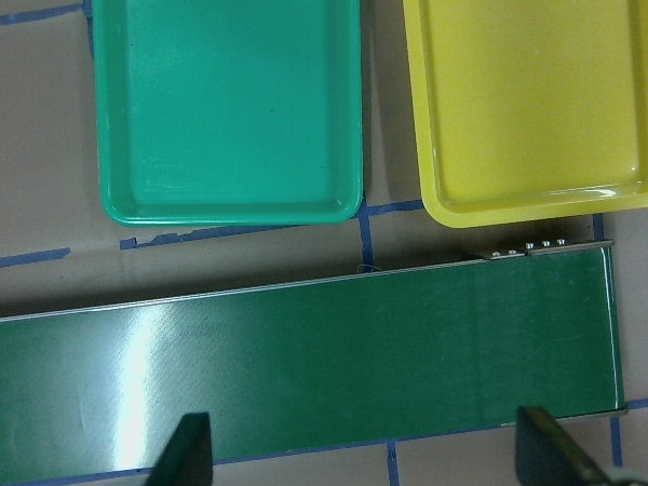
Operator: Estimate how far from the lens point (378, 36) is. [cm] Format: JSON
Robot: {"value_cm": 50}
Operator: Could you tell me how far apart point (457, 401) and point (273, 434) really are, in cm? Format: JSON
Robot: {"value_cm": 17}
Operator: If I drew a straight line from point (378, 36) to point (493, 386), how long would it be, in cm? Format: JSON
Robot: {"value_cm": 35}
